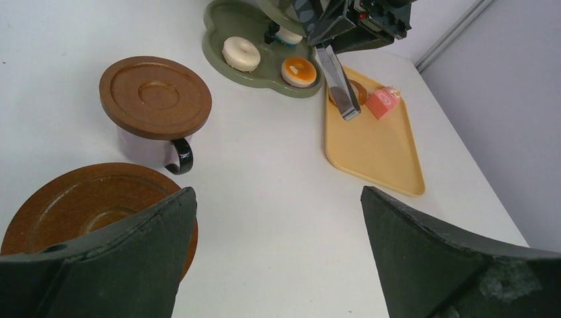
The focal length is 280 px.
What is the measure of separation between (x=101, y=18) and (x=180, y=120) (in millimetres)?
310

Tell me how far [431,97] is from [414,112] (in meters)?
0.15

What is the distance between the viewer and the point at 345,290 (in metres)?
0.37

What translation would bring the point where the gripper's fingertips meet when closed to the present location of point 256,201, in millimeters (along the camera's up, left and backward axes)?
(-39, 33, -239)

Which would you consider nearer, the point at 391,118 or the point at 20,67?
the point at 20,67

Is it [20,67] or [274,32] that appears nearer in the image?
[20,67]

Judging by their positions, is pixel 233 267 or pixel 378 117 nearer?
pixel 233 267

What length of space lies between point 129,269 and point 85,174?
0.15 m

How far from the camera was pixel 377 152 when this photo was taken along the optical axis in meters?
0.56

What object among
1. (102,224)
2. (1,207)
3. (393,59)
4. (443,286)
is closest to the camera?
(443,286)

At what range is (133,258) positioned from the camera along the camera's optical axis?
0.09 metres

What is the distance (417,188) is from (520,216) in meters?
0.34

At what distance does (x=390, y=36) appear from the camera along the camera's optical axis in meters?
0.32

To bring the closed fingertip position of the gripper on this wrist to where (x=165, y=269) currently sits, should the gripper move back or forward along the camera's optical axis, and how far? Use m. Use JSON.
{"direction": "back", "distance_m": 0.041}

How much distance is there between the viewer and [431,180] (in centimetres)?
58.8

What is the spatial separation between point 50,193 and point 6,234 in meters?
0.03

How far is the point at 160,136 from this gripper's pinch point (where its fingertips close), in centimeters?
17.7

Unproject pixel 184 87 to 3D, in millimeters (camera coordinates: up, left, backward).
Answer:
(81, 109, -317)

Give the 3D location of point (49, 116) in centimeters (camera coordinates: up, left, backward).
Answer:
(5.1, 27.5, -33.3)

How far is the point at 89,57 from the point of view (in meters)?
0.40

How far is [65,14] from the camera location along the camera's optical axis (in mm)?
425

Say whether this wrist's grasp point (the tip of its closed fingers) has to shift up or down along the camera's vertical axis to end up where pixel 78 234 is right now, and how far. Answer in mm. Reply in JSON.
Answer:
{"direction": "down", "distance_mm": 30}

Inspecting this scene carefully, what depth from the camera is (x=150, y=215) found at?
102 millimetres

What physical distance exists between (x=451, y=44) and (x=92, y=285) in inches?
40.07

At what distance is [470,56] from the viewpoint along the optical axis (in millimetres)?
791

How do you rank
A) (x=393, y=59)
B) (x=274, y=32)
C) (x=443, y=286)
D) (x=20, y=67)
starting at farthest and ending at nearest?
(x=393, y=59), (x=274, y=32), (x=20, y=67), (x=443, y=286)

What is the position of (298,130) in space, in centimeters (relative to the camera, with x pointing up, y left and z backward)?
(5.3, -3.0, -50.3)
